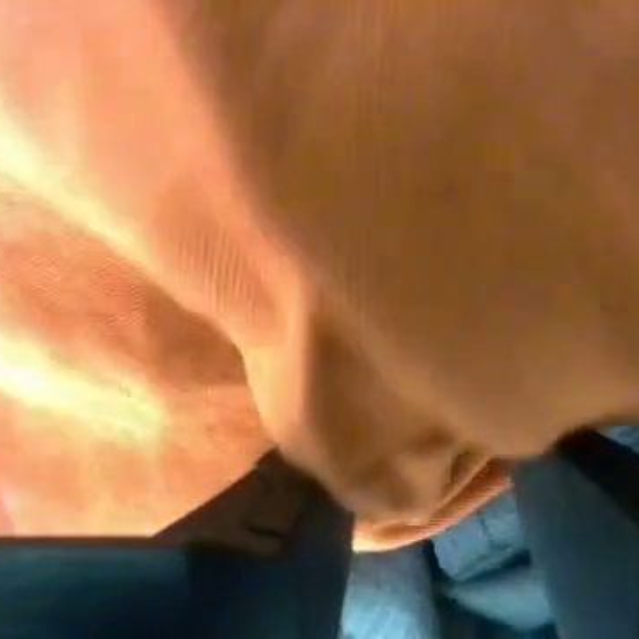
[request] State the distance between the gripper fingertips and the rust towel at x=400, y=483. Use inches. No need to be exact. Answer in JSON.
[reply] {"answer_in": 1}
